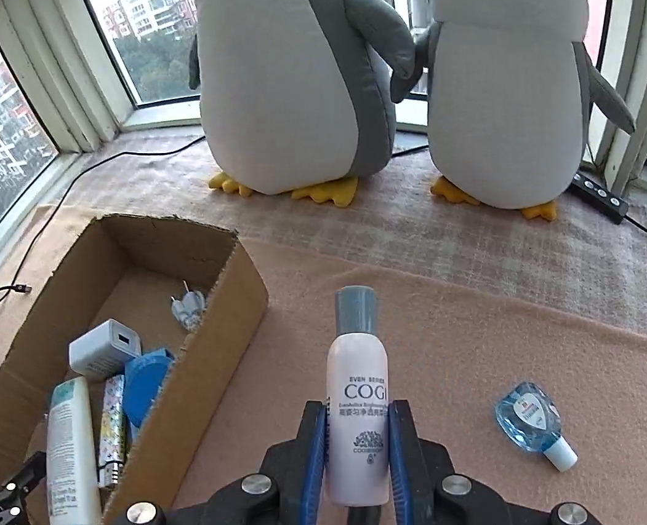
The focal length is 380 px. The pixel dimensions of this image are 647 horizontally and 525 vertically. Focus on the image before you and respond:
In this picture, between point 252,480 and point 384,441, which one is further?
point 384,441

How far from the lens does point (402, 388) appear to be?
206 mm

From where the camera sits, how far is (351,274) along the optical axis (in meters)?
0.27

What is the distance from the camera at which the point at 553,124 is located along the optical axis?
20.5cm

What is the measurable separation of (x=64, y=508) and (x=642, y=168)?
52.3 centimetres

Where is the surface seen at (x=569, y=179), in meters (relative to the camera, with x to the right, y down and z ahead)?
(0.180, -0.069, 0.237)

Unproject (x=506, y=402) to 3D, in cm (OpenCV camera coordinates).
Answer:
(9.6, 7.2, 17.3)

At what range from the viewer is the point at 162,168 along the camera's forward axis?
1.419ft

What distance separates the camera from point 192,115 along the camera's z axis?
47.4cm

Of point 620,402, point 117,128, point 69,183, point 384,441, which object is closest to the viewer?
point 384,441

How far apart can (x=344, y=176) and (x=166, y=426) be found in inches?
9.13

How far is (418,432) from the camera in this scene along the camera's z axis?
0.19 metres

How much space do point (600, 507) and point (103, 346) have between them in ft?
1.06

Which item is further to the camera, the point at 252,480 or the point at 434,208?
the point at 434,208

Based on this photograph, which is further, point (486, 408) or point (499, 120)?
point (499, 120)

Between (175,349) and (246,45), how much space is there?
0.732ft

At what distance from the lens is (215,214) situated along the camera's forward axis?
0.35 meters

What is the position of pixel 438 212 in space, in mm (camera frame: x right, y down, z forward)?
(90, -41, 292)

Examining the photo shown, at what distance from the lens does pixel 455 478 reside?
72mm

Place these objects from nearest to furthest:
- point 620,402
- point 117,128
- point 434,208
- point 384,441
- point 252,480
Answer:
point 252,480
point 384,441
point 620,402
point 434,208
point 117,128

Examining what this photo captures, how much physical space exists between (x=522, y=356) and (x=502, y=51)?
19.0cm

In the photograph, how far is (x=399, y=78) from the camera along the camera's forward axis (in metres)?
0.26

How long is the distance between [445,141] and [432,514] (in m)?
0.25
